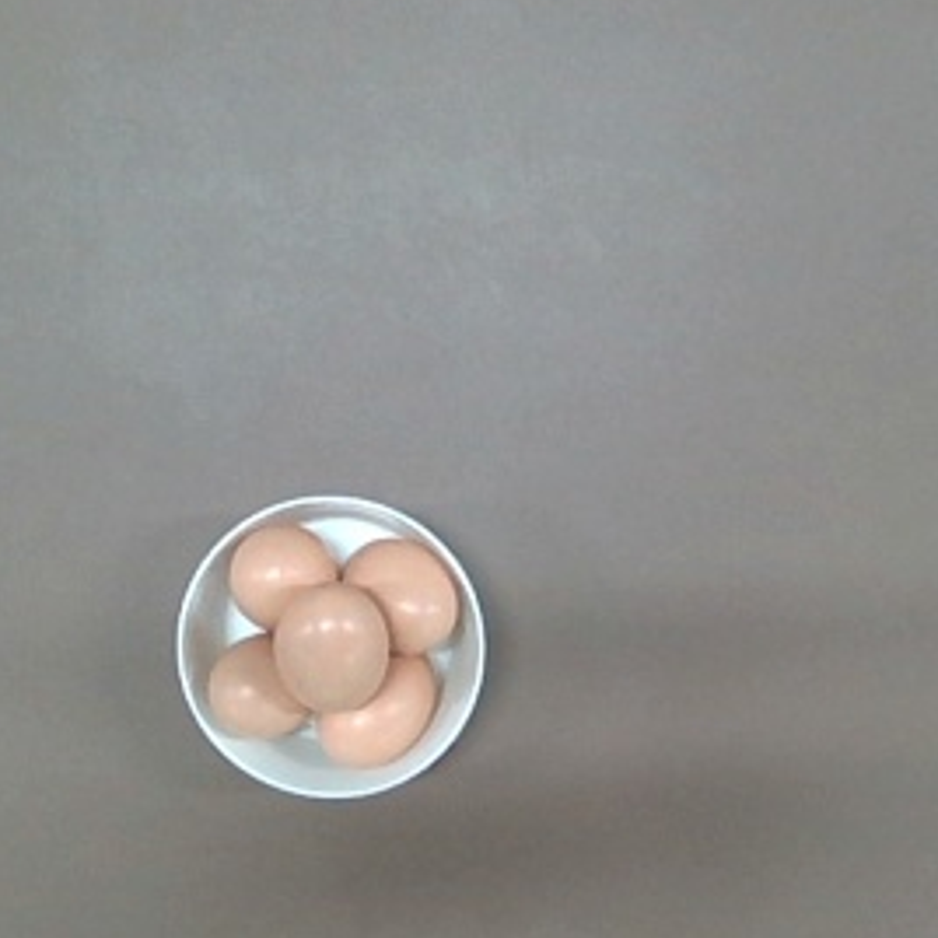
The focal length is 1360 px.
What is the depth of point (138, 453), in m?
0.559
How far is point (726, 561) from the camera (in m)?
0.568
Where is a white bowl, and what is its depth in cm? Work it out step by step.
Location: (348, 523)
Endpoints: (176, 647), (484, 647)
Apparent size = 484 − 176 = 308 px
Real size ≈ 12.0 cm
Depth = focal length × real size / apparent size = 1360 × 12.0 / 308 = 53.0 cm
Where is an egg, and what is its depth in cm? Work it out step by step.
Location: (334, 645)
Endpoints: (325, 585), (338, 707)
Apparent size = √((338 − 325)² + (707 − 585)²) = 123 px
Real size ≈ 4.6 cm
Depth = focal length × real size / apparent size = 1360 × 4.6 / 123 = 50.9 cm
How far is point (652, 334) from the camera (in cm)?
55.5
